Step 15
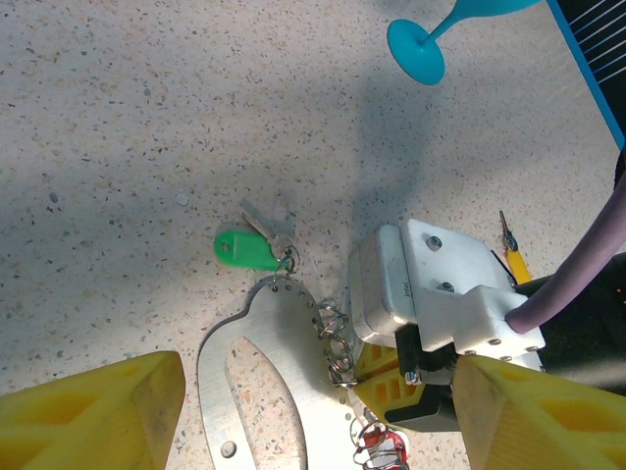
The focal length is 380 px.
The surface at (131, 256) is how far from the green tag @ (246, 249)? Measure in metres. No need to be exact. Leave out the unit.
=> 0.06
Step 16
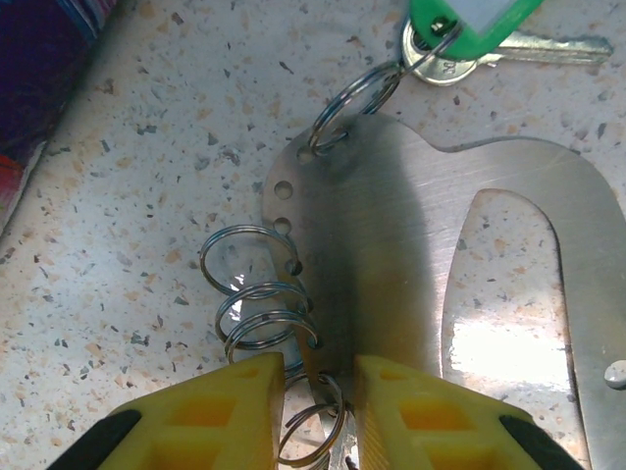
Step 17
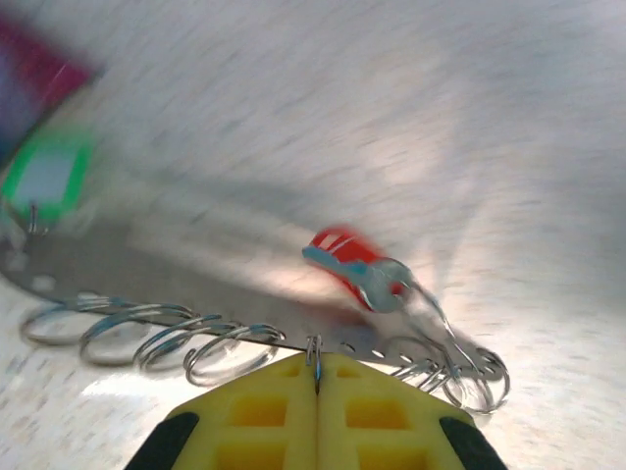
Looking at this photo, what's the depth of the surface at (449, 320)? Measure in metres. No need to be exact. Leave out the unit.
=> 0.21
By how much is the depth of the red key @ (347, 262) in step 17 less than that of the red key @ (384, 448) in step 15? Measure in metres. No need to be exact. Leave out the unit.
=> 0.06
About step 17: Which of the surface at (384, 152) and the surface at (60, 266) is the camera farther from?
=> surface at (384, 152)
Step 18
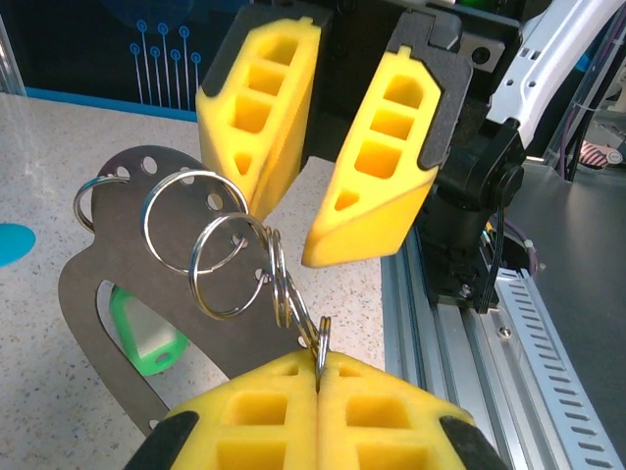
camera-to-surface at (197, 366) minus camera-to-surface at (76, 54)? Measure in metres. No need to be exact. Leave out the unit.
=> -0.39
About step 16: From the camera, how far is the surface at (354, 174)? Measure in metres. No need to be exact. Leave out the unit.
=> 0.09
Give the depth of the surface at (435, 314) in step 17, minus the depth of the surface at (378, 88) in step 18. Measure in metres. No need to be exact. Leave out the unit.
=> 0.10
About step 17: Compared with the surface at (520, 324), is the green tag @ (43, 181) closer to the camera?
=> Yes.
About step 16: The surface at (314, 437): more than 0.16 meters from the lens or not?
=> No.
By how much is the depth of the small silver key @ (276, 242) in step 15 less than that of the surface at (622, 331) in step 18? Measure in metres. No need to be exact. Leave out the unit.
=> 0.12
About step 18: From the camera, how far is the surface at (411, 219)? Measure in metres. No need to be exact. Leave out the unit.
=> 0.11
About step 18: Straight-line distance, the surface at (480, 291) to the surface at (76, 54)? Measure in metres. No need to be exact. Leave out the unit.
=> 0.77
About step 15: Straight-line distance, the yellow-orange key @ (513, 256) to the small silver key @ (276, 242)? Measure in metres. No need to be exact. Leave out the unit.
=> 0.24
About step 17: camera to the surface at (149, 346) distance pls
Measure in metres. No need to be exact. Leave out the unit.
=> 0.16
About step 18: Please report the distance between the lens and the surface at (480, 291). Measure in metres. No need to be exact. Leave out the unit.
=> 0.38
